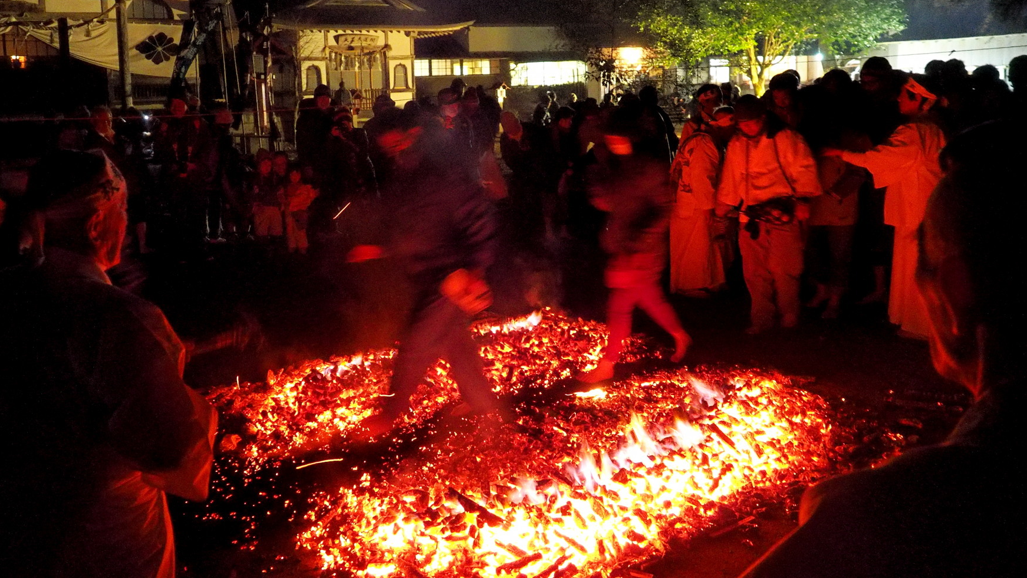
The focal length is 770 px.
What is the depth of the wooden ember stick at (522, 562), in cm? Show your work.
Opposite edges: (497, 571), (542, 554)
Physical span ≈ 21.3 cm
Apparent span = √((542 - 497)² + (571 - 554)²) = 48 px
Depth = focal length · physical span / apparent span = 770 · 21.3 / 48 = 341.7 cm
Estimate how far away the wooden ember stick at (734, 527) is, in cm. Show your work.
Opposite edges: (709, 537), (755, 517)
Physical span ≈ 23.9 cm
Apparent span = √((755 - 709)² + (537 - 517)²) = 50 px
Depth = focal length · physical span / apparent span = 770 · 23.9 / 50 = 368.1 cm
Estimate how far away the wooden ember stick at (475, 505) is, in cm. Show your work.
Opposite edges: (448, 490), (503, 524)
Physical span ≈ 31.8 cm
Apparent span = √((503 - 448)² + (524 - 490)²) = 65 px
Depth = focal length · physical span / apparent span = 770 · 31.8 / 65 = 376.7 cm
